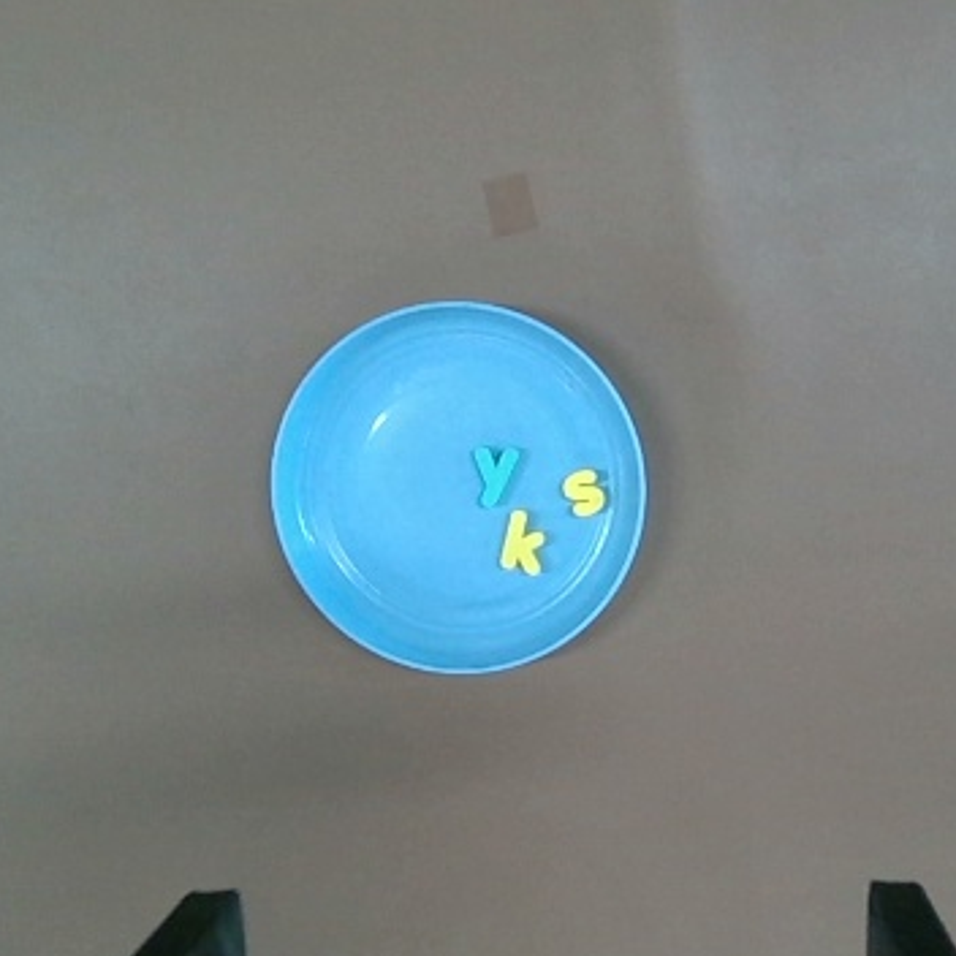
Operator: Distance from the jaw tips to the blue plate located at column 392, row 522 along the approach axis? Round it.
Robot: Approximately 16in
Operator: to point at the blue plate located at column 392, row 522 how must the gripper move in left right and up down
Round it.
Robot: Left: 5in, up: 1in
